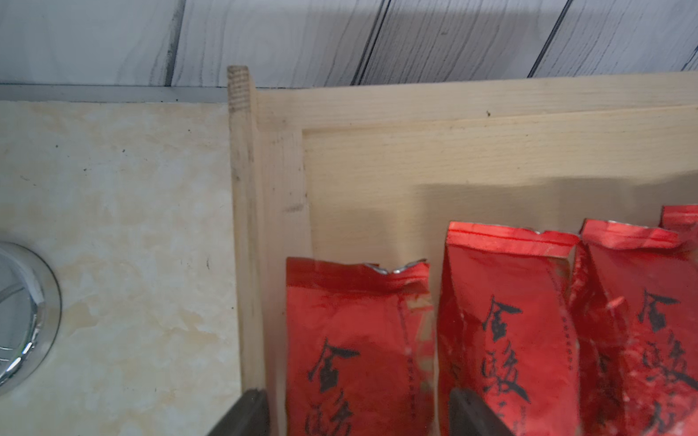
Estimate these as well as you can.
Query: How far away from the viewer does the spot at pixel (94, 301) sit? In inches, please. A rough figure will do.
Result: 12 in
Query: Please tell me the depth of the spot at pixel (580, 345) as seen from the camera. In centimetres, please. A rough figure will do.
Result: 12 cm
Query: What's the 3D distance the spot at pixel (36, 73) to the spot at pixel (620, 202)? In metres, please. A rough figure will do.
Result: 0.49 m
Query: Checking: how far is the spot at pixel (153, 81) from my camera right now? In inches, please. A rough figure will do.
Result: 13 in
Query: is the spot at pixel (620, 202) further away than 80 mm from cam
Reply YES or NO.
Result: YES
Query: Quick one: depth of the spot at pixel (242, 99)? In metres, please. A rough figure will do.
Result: 0.12 m
